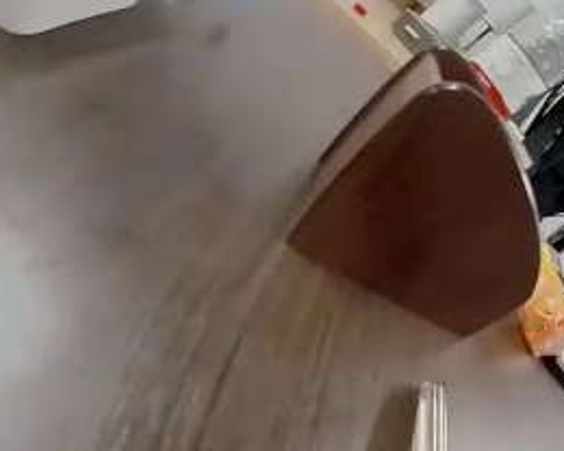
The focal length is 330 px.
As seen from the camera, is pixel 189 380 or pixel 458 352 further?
pixel 458 352

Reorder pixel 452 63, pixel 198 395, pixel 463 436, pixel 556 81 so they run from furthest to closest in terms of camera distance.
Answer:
pixel 556 81, pixel 452 63, pixel 463 436, pixel 198 395

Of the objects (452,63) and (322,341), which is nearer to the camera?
(322,341)

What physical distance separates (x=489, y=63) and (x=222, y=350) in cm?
39.8

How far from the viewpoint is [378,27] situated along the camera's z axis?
28.30 inches

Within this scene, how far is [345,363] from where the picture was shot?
0.163m

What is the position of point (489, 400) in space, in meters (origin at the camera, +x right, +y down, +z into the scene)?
(0.143, 0.127, 0.183)

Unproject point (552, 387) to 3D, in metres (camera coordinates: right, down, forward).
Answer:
(0.267, 0.162, 0.229)

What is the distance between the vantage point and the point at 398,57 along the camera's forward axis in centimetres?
65.6

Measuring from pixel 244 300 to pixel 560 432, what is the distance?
31.1 cm

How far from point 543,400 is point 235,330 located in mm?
289

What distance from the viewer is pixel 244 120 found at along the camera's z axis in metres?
0.258

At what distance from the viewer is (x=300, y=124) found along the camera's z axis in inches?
11.52

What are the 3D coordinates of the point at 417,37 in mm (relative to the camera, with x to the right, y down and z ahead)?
(275, -473, 753)

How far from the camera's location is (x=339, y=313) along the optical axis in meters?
0.184

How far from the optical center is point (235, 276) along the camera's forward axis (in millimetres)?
171

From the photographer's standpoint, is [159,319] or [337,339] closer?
[159,319]

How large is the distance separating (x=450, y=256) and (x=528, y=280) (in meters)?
0.061

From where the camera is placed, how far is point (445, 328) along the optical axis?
0.697 feet

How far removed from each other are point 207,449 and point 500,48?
448 millimetres

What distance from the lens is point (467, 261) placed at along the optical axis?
0.175m

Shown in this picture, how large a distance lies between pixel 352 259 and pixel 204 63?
0.647ft

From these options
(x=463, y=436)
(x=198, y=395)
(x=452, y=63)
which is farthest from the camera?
(x=452, y=63)
